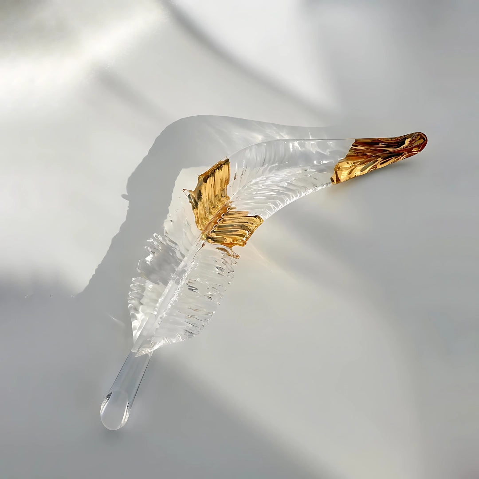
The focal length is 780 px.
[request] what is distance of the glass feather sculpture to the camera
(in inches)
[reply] 20.4
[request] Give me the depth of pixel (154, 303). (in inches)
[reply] 19.0
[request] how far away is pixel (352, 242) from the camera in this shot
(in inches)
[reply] 21.4
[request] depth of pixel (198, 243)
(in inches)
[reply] 20.2
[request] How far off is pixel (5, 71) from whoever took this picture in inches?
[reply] 23.0
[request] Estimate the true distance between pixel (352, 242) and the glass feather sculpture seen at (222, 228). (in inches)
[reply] 3.7
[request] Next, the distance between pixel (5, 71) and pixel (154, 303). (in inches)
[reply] 9.0
